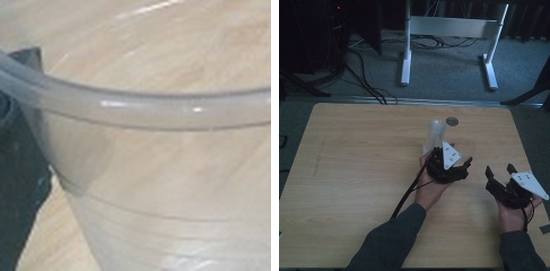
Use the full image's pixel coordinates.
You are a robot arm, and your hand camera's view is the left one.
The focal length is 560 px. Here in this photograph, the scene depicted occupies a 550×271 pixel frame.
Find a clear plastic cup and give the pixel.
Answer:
[231, 153]

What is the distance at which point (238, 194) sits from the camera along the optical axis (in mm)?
67

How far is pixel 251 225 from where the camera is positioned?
0.232ft

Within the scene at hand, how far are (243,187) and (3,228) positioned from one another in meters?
0.037

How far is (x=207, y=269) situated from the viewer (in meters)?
0.078

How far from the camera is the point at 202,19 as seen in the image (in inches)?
4.93

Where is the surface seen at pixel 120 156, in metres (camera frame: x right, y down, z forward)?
(-0.002, 0.002, 0.067)

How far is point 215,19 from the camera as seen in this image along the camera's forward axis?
12.5 cm

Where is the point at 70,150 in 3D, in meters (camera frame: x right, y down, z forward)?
(-0.008, 0.002, 0.072)

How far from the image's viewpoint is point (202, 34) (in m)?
0.127

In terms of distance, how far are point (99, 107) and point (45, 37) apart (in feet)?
0.141

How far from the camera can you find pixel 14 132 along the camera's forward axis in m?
0.085

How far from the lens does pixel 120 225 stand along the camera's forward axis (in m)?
0.079

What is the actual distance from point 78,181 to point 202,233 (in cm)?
1.8
